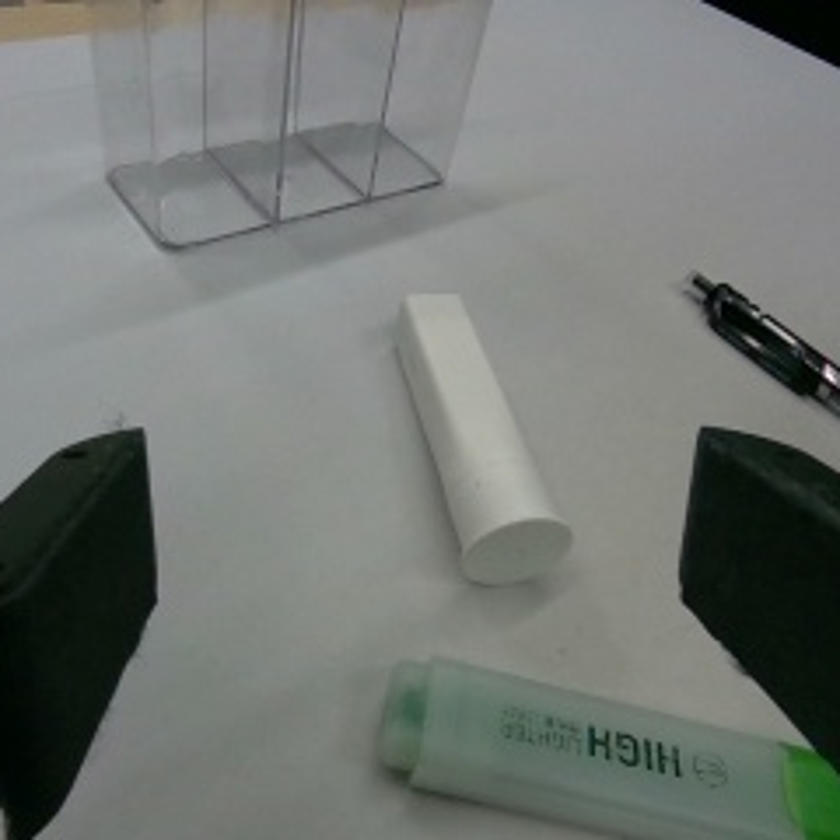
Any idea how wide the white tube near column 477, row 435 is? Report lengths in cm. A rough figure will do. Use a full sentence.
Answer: Edge to edge, the white tube near column 477, row 435 spans 2 cm.
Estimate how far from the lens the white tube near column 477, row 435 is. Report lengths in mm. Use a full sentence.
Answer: Relative to the camera, the white tube near column 477, row 435 sits at a depth of 190 mm.
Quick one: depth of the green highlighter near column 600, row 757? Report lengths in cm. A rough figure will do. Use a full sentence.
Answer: The z-distance from the camera to the green highlighter near column 600, row 757 is 15 cm.
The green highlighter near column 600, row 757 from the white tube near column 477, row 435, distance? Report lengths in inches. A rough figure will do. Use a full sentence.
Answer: The Euclidean distance from the green highlighter near column 600, row 757 to the white tube near column 477, row 435 measures 3 in.
